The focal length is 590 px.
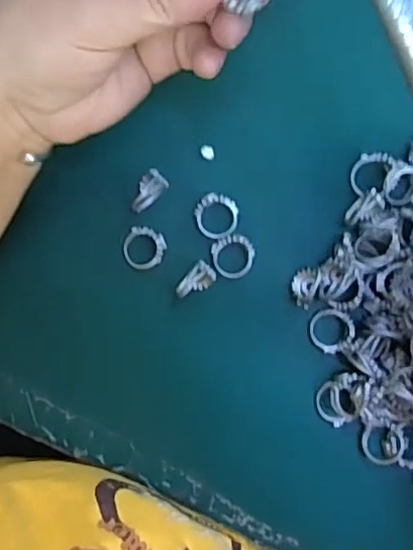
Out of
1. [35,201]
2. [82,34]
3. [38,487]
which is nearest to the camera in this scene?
[82,34]

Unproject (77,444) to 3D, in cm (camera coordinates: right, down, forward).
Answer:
(-6.8, 8.9, 30.7)

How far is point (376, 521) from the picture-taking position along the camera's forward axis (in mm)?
306

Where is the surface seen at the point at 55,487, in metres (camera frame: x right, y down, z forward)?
(-0.061, 0.086, 0.235)

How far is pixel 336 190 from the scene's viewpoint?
31.1 cm

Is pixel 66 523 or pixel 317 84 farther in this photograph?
pixel 317 84

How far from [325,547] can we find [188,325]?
0.137 metres

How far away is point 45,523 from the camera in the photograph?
0.689ft

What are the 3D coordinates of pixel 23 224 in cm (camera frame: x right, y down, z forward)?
(-9.4, -2.6, 29.9)

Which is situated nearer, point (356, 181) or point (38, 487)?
point (38, 487)

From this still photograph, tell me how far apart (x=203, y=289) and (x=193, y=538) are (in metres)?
0.120

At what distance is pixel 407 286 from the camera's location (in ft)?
0.941

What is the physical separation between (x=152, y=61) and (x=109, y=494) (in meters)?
0.183

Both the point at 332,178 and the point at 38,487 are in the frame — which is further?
the point at 332,178

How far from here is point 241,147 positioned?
1.018 feet

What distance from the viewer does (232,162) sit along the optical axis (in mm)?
311

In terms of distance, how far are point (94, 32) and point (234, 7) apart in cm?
5.1

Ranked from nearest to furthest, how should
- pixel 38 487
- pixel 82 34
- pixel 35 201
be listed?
1. pixel 82 34
2. pixel 38 487
3. pixel 35 201

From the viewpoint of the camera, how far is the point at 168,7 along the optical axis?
0.201m

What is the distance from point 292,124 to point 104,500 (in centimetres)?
20.4

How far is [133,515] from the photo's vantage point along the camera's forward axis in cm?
24.3

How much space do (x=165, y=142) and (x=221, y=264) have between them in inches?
2.77

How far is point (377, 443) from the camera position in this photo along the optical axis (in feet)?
1.001
